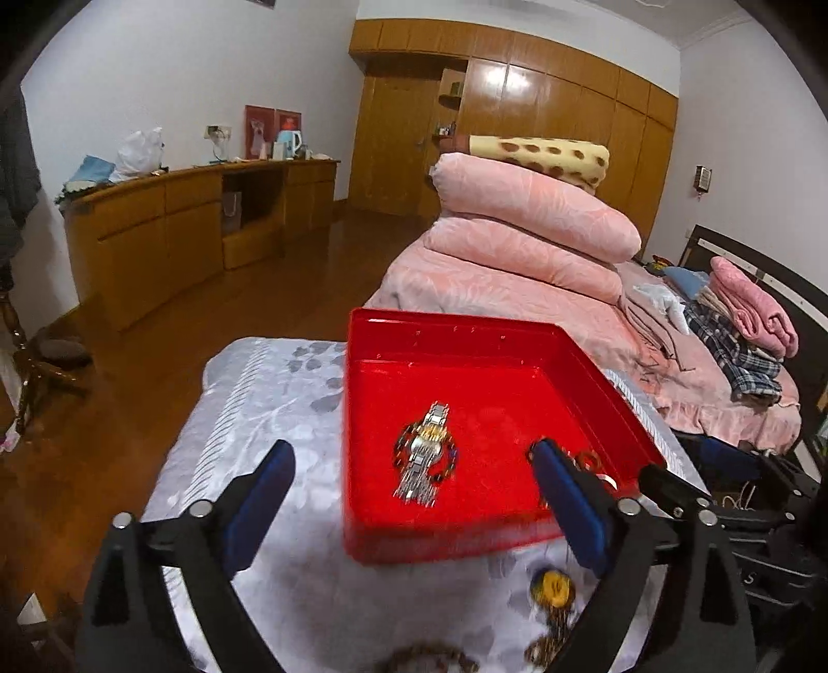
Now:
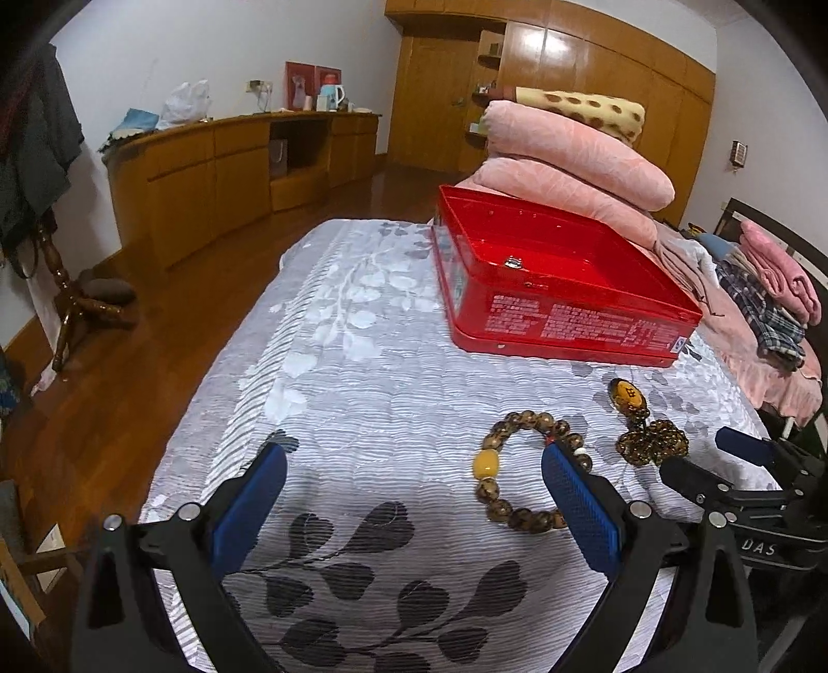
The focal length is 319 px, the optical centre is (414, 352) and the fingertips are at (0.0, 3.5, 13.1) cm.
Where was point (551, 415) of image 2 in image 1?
[445, 645]
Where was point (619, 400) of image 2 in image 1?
[541, 597]
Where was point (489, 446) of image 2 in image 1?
out of view
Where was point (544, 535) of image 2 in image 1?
out of view
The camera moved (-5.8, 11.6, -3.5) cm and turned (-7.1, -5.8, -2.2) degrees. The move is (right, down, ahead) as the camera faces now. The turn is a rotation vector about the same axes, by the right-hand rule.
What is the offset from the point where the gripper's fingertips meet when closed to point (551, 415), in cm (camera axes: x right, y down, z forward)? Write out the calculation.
Same point in image 1: (445, 645)
Lens distortion: too large to triangulate
Estimated depth ≈ 17.9 cm
Right of the camera ≈ 8.3 cm
Down from the camera ≈ 3.8 cm
Offset = (right, down, depth) − fingertips = (8.3, 3.8, 17.9) − (0.0, 3.5, 13.1) = (8.3, 0.3, 4.8) cm
Between the fingers? no
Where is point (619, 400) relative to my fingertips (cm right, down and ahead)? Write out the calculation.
Same point in image 1: (541, 597)
Lens distortion: too large to triangulate
Estimated depth ≈ 20.0 cm
Right of the camera ≈ 15.3 cm
Down from the camera ≈ 3.6 cm
Offset = (right, down, depth) − fingertips = (15.3, 3.6, 20.0) − (0.0, 3.5, 13.1) = (15.3, 0.1, 6.9) cm
Between the fingers? no
